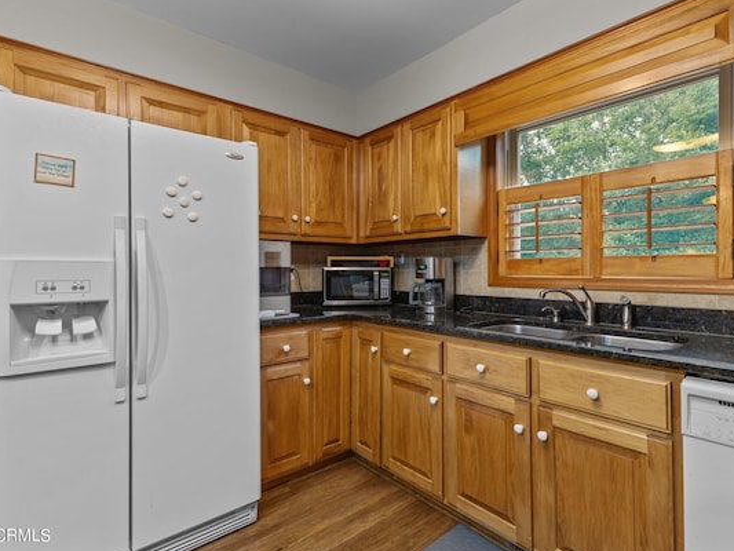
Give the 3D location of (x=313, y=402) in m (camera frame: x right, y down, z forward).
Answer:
(-0.31, 0.74, 2.32)

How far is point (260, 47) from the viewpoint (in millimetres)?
2361

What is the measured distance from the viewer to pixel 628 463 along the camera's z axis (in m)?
1.31

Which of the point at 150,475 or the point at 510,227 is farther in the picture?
the point at 510,227

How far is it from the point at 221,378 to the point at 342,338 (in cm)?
83

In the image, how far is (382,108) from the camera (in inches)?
108

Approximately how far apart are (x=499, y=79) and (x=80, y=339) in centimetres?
223

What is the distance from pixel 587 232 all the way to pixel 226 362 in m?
1.85

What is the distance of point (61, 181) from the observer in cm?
142

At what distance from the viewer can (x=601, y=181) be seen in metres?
1.92

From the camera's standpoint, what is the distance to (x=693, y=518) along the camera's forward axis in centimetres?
116

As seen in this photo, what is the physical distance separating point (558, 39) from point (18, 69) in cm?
239

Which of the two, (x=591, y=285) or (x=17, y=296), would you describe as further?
(x=591, y=285)

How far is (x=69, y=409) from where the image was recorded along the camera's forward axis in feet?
4.72

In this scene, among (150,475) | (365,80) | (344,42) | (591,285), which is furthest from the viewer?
(365,80)

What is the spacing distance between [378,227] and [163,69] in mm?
1551

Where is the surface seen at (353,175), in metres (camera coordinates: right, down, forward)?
(-0.10, -0.74, 2.90)

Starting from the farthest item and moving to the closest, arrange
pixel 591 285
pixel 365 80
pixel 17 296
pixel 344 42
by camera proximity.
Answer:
pixel 365 80
pixel 344 42
pixel 591 285
pixel 17 296

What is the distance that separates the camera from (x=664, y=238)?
5.69 ft

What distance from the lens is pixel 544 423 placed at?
5.02ft

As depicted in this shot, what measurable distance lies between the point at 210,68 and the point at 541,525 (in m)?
2.76

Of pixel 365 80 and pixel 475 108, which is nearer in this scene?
pixel 475 108

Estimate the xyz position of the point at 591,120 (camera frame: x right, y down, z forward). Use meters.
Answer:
(1.15, -0.79, 2.00)
